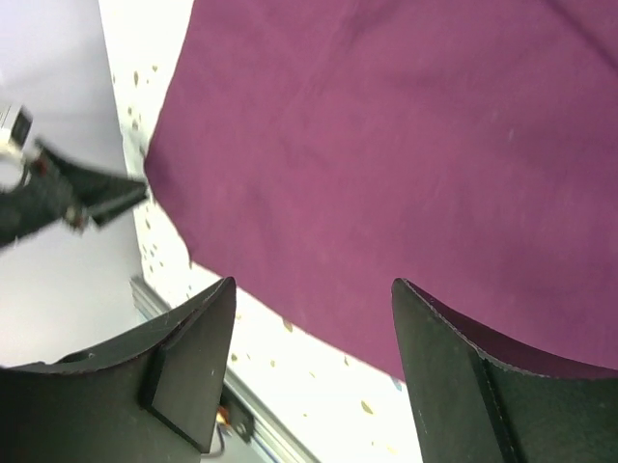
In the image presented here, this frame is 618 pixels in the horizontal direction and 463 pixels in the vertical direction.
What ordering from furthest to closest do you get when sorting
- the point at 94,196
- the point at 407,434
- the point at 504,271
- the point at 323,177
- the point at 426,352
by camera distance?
the point at 94,196 → the point at 407,434 → the point at 323,177 → the point at 504,271 → the point at 426,352

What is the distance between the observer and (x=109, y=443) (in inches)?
2.46

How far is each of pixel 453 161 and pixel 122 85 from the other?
47.4cm

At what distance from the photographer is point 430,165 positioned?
0.237 metres

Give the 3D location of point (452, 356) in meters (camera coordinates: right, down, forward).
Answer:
(0.030, 0.026, 0.083)

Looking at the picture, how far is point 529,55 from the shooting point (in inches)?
7.15

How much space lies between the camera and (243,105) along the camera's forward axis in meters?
0.344

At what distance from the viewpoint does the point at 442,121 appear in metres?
0.222

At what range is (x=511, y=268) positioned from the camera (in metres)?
0.223

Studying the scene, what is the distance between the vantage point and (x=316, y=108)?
0.938ft

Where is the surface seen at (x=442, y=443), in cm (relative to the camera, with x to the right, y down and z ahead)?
(3.0, 4.9, 8.9)

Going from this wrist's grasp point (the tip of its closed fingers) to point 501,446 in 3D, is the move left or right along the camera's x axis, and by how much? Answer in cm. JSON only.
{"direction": "right", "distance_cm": 3.4}

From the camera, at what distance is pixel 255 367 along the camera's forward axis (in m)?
0.509

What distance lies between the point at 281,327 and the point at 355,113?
0.257 metres

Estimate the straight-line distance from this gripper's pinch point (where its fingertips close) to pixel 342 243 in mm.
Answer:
166

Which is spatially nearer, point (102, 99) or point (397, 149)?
point (397, 149)

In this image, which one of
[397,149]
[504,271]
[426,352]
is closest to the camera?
[426,352]

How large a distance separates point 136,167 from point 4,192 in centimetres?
17.7

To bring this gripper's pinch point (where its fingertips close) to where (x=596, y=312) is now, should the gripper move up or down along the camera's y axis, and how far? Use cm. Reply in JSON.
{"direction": "down", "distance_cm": 2.2}

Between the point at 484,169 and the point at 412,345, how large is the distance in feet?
0.456

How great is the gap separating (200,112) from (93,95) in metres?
0.285

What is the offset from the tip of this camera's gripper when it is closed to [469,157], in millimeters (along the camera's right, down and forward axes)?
(90, -64, 69)

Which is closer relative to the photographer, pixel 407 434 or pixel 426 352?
pixel 426 352

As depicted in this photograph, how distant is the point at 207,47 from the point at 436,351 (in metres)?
0.357

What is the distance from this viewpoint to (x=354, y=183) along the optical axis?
0.284m

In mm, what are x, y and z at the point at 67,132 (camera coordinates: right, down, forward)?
(-375, -158, 564)

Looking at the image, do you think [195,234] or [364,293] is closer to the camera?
[364,293]
